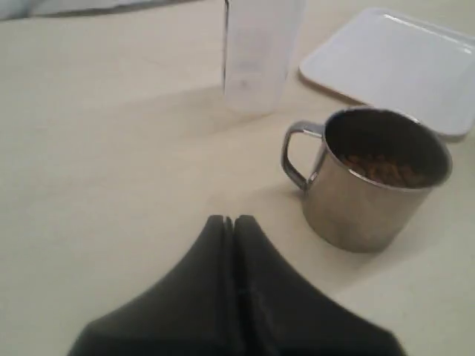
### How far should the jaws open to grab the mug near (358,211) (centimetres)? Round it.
10

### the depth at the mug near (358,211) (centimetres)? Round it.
24

